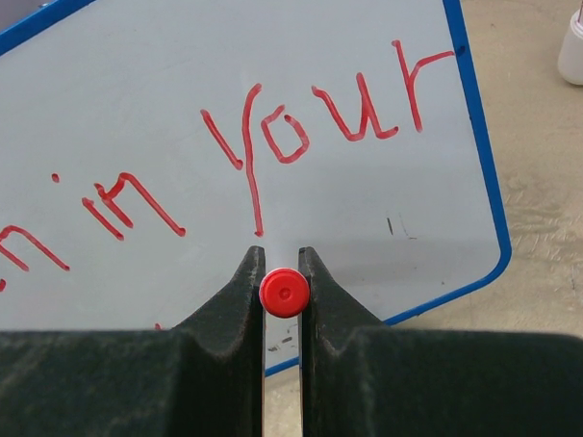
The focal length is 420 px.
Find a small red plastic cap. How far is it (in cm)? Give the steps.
Position in the image: (284, 285)
Endpoints: (259, 293), (309, 293)
Span in the image = 309 - 259 = 50 px
Physical span ≈ 1.2 cm
Depth = focal length × physical span / span in the image = 420 × 1.2 / 50 = 10.1 cm
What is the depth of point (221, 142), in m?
0.17
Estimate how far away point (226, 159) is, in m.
0.17
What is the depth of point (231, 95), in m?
0.16
